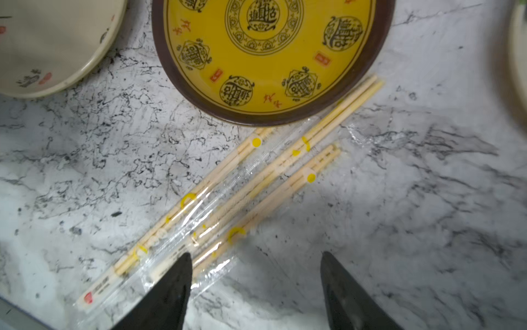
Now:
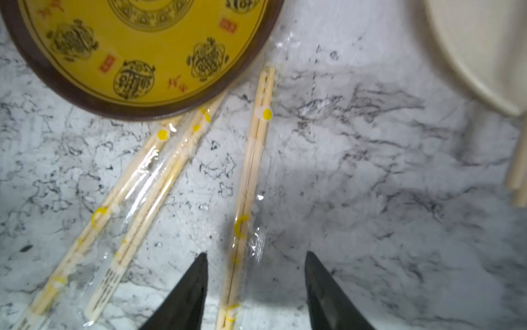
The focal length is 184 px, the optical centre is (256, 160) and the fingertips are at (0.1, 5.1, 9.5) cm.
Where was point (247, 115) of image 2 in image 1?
[327, 135]
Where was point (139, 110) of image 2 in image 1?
[238, 115]
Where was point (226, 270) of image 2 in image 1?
[286, 269]
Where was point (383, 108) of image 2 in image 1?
[456, 149]
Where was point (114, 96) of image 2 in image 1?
[219, 101]
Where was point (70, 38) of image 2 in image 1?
[191, 52]
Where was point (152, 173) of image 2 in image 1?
[239, 172]
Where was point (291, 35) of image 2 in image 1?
[374, 74]
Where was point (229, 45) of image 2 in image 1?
[321, 75]
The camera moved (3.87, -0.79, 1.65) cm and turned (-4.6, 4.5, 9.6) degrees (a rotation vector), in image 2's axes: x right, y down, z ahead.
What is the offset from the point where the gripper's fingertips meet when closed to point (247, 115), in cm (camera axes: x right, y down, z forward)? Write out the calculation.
In image 1: (327, 135)
Lens distortion: small
With the camera's turn undone = (327, 135) rotated by (4.6, -4.5, -9.6) degrees = (306, 110)
Disparity in x = 306 - 247 = 59 px
Pixels from centre = 306 - 256 = 50 px
Depth = (focal length * move right - pixels from centre * move ahead) / disparity = (184 * 3.87 - 50 * 1.65) / 59 = (712.08 - 82.5) / 59 = 629.58 / 59 = 10.7 cm
Right of the camera ~ -0.5 cm
Down from the camera ~ -2.4 cm
From the fingertips = (right, down, depth) - fingertips = (-0.5, -2.4, 10.7) - (0.1, 5.1, 9.5) = (-0.6, -7.5, 1.2) cm
Between the fingers? no
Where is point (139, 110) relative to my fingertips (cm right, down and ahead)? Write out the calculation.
In image 1: (238, 115)
Lens distortion: small
With the camera's turn undone = (238, 115) rotated by (4.6, -4.5, -9.6) degrees = (214, 103)
Disparity in x = 214 - 139 = 75 px
Pixels from centre = 214 - 256 = -42 px
Depth = (focal length * move right - pixels from centre * move ahead) / disparity = (184 * 3.87 - (-42) * 1.65) / 75 = (712.08 - (-69.3)) / 75 = 781.38 / 75 = 10.4 cm
Right of the camera ~ -6.6 cm
Down from the camera ~ -2.6 cm
From the fingertips = (right, down, depth) - fingertips = (-6.6, -2.6, 10.4) - (0.1, 5.1, 9.5) = (-6.7, -7.7, 0.9) cm
Between the fingers? no
